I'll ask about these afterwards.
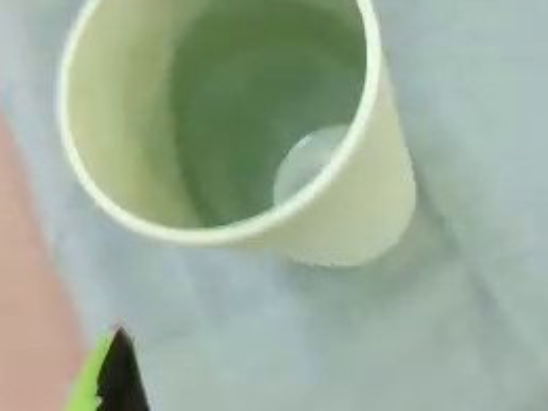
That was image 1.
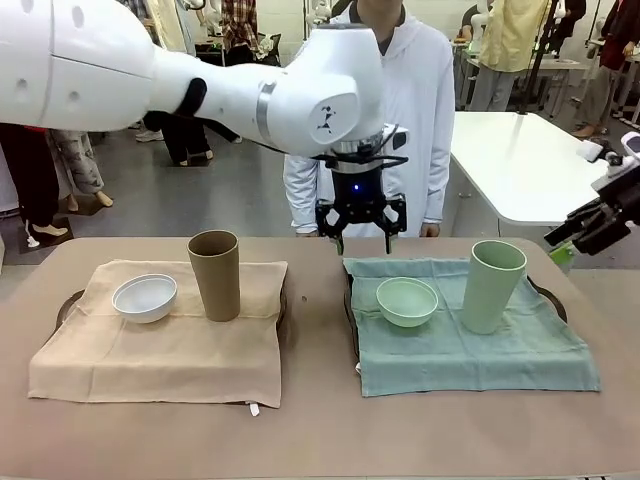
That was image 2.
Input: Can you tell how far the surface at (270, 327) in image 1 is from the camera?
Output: Approx. 13.1 inches
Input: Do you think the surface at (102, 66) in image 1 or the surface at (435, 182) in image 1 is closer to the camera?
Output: The surface at (102, 66) in image 1
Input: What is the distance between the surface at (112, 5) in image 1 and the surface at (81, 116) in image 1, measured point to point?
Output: Approx. 1.3 inches
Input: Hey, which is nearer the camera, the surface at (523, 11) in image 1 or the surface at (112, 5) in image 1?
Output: The surface at (112, 5) in image 1
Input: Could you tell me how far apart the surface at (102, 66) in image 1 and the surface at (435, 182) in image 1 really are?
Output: Approx. 6.4 inches
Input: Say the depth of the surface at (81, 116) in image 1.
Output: Approx. 8.1 inches
